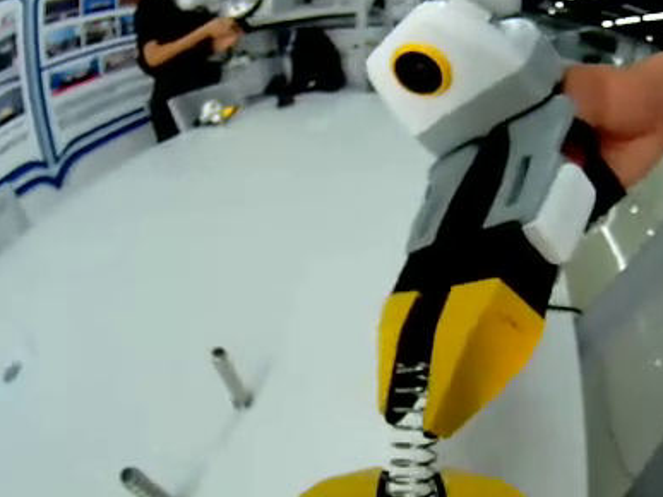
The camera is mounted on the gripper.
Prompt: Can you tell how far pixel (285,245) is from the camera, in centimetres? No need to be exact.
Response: Its depth is about 45 cm.

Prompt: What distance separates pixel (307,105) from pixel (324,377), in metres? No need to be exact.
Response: I get 1.31 m.

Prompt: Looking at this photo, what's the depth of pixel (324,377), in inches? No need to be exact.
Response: Estimated at 11 in.

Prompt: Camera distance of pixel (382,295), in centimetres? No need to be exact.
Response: 35 cm from the camera.

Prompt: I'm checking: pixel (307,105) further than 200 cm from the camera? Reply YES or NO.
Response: NO

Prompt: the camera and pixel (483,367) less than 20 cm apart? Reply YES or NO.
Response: YES

